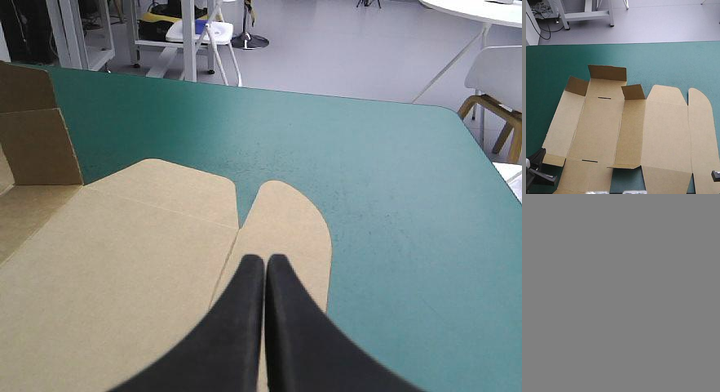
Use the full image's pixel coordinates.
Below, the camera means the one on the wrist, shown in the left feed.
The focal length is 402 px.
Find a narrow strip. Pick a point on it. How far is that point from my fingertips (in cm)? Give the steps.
Where the fingertips would meet: at (264, 283), depth ≈ 12.2 cm
Narrow strip: at (286, 221), depth ≈ 45.4 cm
Forward = object depth − fingertip depth = 45.4 − 12.2 = 33.2 cm
Right of the fingertips ≈ 2.8 cm
Down from the fingertips ≈ 1.8 cm
Distance = √(forward² + right² + down²) = √(33.2² + 2.8² + 1.8²) = 33.4 cm
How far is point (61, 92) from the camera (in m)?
0.687
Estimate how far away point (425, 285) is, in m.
0.396
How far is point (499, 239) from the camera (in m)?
0.465
